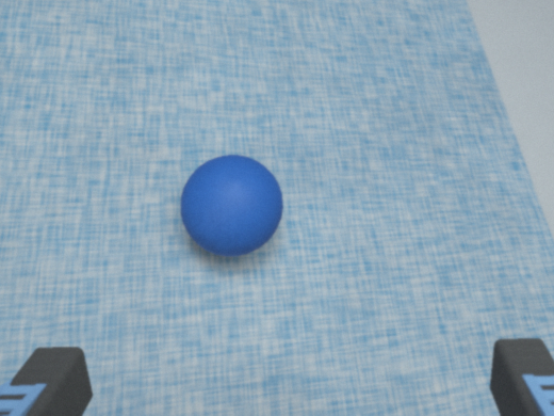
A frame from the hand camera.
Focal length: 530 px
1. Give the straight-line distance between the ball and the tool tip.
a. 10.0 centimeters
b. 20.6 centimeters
a
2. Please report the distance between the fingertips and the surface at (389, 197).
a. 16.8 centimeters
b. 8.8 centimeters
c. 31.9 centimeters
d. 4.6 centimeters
a
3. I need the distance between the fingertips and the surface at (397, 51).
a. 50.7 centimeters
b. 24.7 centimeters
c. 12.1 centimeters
b
